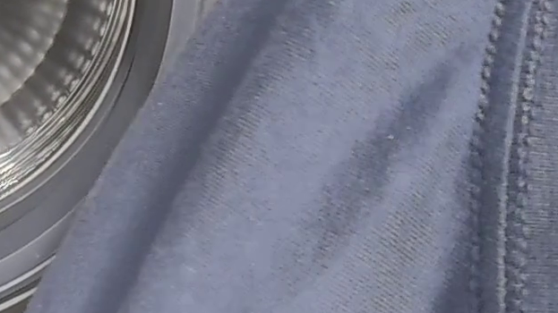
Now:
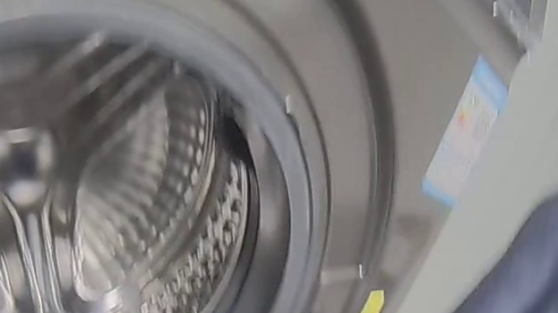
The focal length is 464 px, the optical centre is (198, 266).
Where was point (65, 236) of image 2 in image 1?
out of view
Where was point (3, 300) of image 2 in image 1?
out of view
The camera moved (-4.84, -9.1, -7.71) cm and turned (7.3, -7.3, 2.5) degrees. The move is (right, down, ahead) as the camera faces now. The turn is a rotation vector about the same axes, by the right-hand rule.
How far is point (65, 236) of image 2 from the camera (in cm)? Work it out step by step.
Same point in image 1: out of view, so can't triangulate
Estimated depth ≈ 54.3 cm
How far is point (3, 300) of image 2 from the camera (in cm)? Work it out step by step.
Same point in image 1: out of view, so can't triangulate
Estimated depth ≈ 55.1 cm
